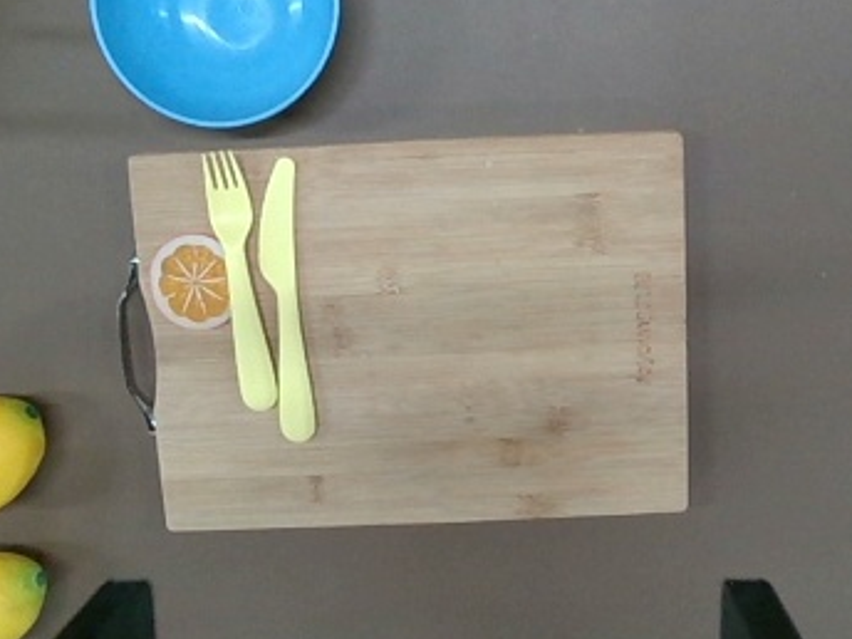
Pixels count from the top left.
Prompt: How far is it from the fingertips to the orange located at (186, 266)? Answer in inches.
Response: 17.6

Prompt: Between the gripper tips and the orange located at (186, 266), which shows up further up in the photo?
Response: the orange located at (186, 266)

